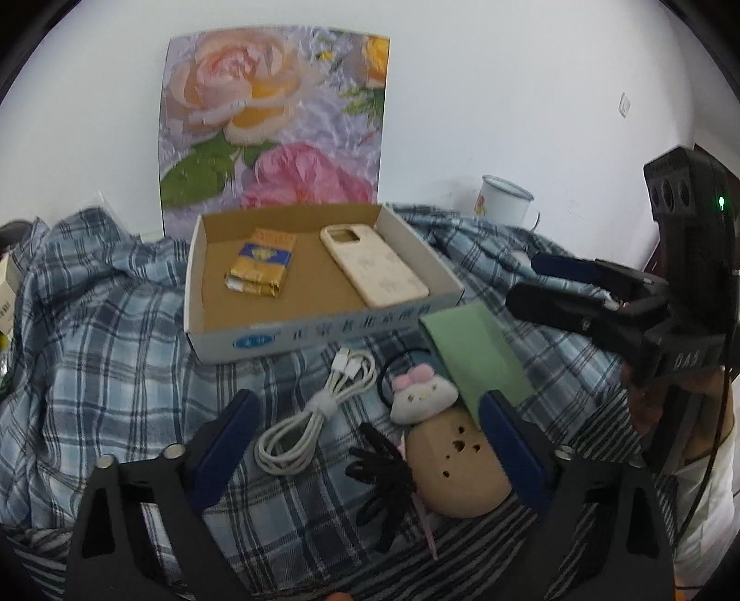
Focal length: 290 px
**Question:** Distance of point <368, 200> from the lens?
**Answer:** About 37.3cm

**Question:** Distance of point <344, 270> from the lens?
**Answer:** About 29.4cm

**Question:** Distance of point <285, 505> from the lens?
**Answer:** About 13.3cm

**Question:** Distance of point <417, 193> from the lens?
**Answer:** About 49.5cm

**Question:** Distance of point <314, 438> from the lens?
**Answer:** About 16.2cm

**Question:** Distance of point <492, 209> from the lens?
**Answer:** About 43.9cm

